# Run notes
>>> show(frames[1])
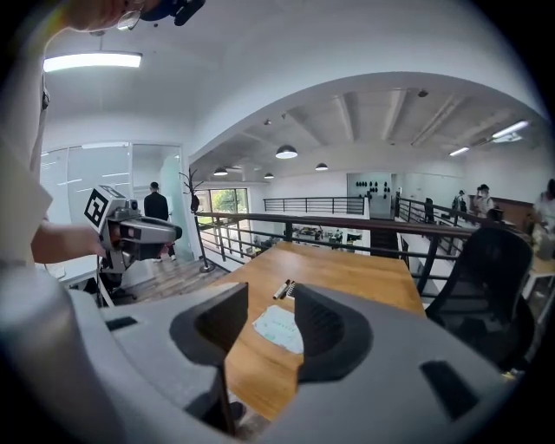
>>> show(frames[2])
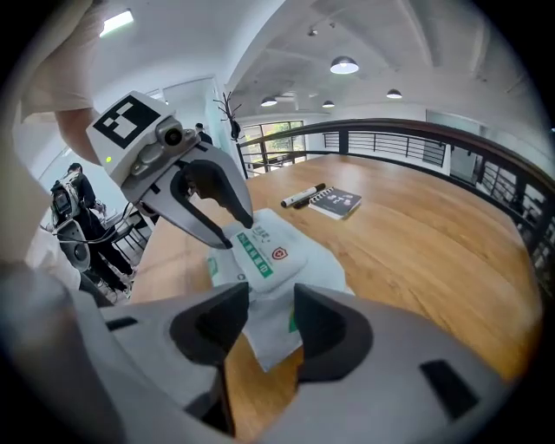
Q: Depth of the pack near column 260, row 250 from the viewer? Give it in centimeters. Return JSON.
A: {"result_cm": 15}
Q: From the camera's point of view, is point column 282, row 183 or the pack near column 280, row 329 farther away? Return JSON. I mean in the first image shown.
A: {"result": "point column 282, row 183"}
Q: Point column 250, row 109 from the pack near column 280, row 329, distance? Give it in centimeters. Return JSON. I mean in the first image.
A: {"result_cm": 189}
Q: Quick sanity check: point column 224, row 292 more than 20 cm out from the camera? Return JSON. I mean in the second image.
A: {"result": false}
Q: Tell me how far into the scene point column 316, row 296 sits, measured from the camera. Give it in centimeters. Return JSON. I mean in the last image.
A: {"result_cm": 8}
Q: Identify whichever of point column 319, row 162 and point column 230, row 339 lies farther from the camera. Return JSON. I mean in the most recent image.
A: {"result": "point column 319, row 162"}
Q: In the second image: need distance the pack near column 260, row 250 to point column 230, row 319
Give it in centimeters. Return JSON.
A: {"result_cm": 8}
